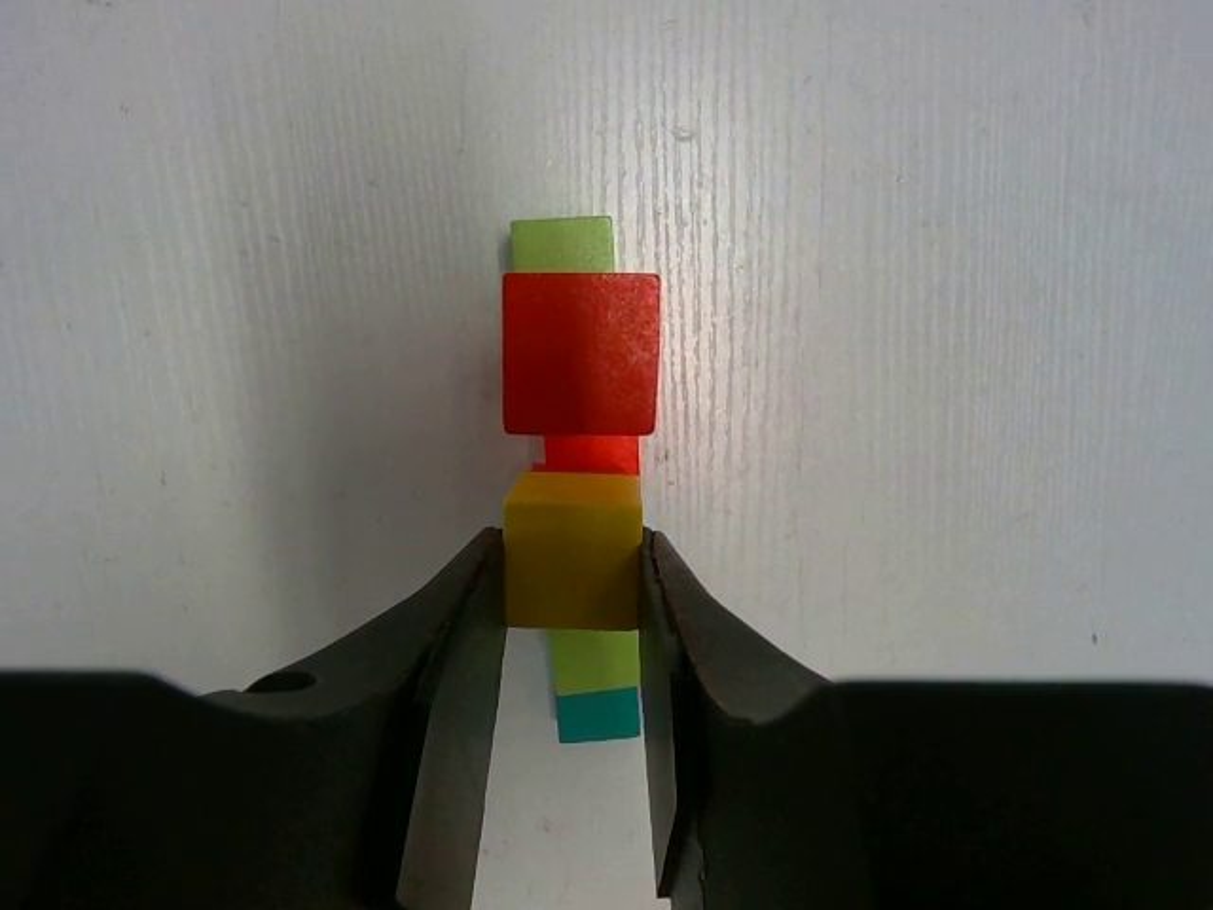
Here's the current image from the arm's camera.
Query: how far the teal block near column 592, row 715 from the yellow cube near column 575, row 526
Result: 10.8cm.
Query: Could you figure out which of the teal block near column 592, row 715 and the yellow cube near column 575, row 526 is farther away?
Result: The teal block.
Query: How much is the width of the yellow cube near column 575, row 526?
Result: 2.4cm.
